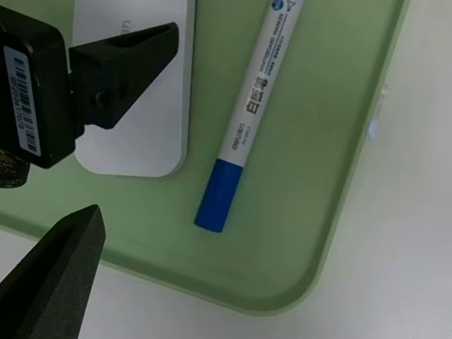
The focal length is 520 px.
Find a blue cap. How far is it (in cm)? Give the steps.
Location: (224, 179)
Endpoints: (207, 229), (229, 162)
Size in pixels = sqrt((229 - 207)**2 + (229 - 162)**2) = 71 px
Physical size ~ 3.8 cm
Distance from the camera = focal length * physical size / size in pixels = 520 * 3.8 / 71 = 27.8 cm
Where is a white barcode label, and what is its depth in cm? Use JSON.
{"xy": [16, 62], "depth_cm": 17.0}
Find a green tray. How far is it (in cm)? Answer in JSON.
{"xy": [246, 267], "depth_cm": 29.6}
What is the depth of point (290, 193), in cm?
28.9
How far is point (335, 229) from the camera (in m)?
0.28
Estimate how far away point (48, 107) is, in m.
0.18
